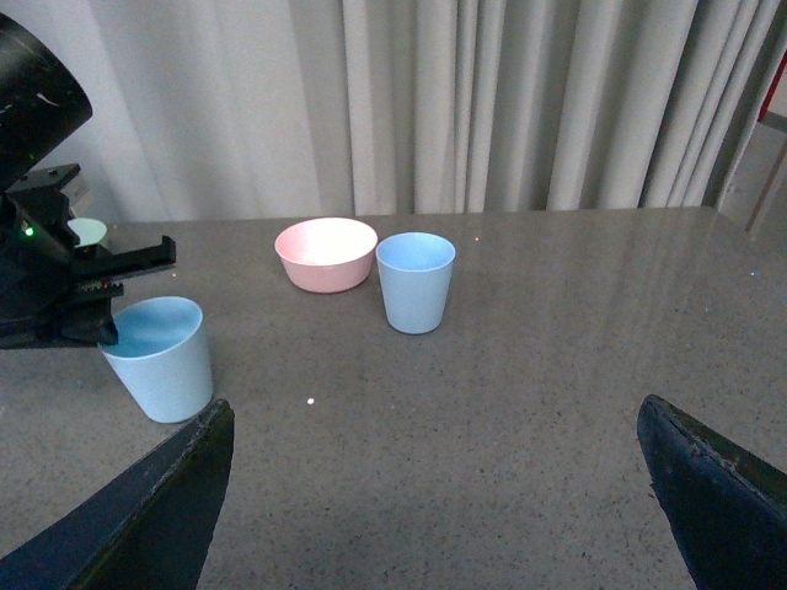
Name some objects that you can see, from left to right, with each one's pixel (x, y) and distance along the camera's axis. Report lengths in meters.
- white curtain: [204, 108]; 0.662 m
- pink bowl: [321, 255]; 0.634 m

